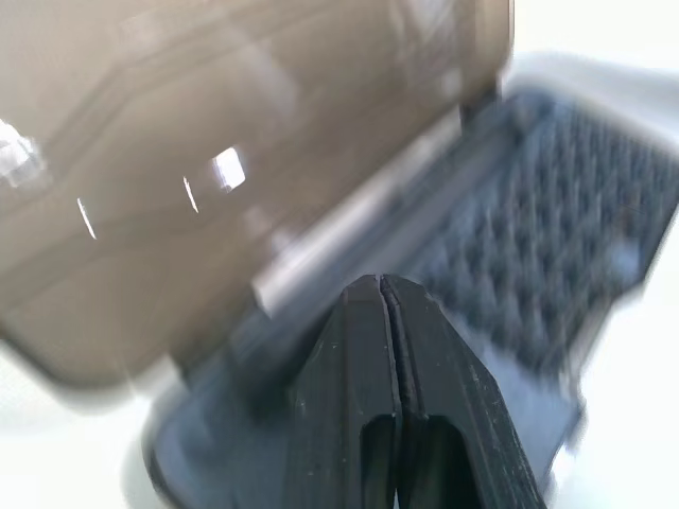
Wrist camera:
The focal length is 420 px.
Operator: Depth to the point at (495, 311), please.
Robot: 130 mm.
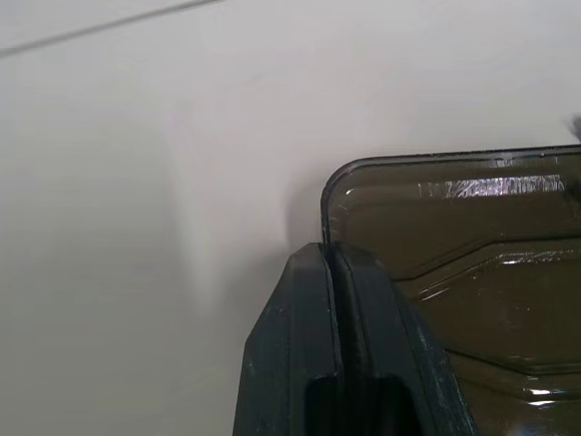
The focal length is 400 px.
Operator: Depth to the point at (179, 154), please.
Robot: 119 mm.
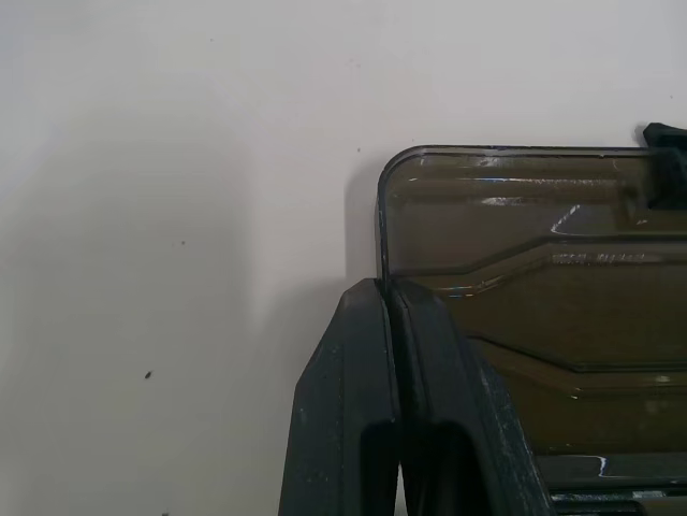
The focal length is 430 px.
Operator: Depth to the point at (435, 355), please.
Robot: 66 mm.
